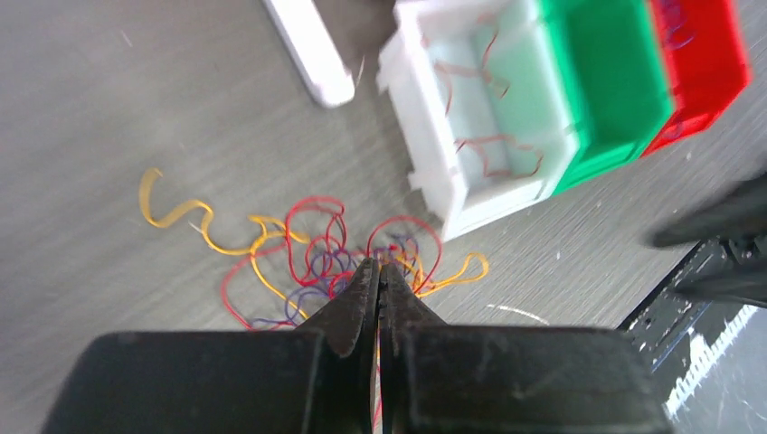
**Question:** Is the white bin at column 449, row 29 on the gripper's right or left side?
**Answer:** right

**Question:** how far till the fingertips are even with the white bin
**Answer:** 25.3 centimeters

